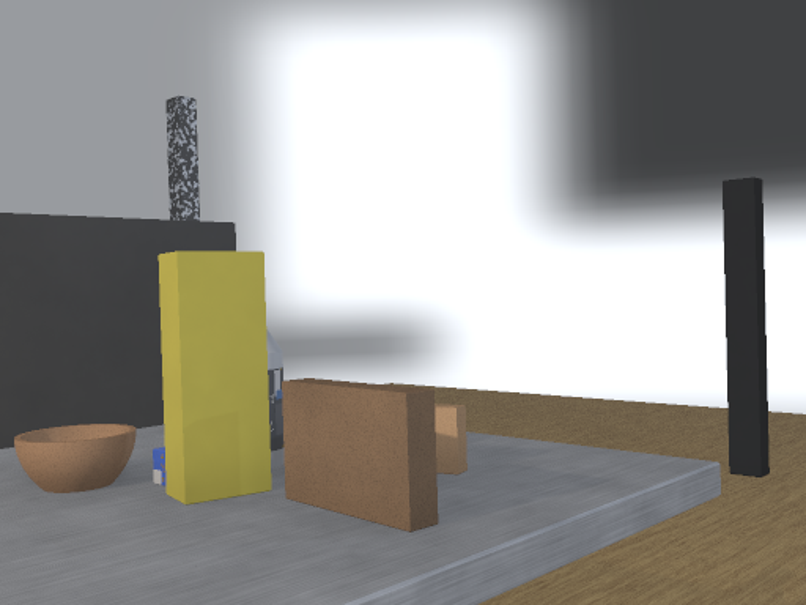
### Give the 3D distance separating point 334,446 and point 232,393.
11cm.

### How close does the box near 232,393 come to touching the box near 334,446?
3cm.

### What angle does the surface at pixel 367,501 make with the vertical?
0 deg.

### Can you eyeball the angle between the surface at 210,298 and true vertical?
0 deg.

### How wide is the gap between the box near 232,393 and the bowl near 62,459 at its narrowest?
5cm.

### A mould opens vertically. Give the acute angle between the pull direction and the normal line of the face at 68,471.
63 deg.

